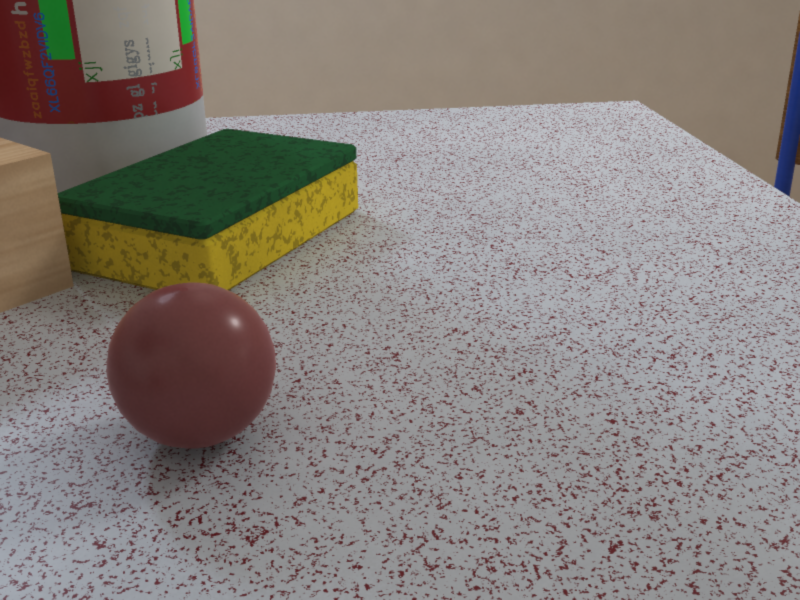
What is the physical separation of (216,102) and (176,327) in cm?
253.7

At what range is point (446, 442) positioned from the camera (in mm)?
228

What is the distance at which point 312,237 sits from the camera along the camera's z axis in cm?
35.4

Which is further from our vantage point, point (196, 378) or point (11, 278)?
point (11, 278)

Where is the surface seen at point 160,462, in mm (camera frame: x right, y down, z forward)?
(-57, 39, 221)

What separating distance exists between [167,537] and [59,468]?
0.040m

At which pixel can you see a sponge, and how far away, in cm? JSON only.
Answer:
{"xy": [208, 209], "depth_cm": 30.2}

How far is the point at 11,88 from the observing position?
358mm

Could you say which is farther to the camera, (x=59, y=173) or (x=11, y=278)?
(x=59, y=173)

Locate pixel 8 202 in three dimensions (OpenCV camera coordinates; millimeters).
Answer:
(-123, -31, 290)

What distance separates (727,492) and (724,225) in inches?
7.04

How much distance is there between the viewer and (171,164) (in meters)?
0.349

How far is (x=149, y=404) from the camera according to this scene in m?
0.206

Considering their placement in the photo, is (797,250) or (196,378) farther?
(797,250)

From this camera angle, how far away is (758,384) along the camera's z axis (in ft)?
0.825

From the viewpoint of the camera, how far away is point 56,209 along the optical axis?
303 mm

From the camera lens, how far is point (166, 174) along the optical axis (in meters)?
0.337

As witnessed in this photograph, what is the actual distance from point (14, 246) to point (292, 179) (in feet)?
0.314
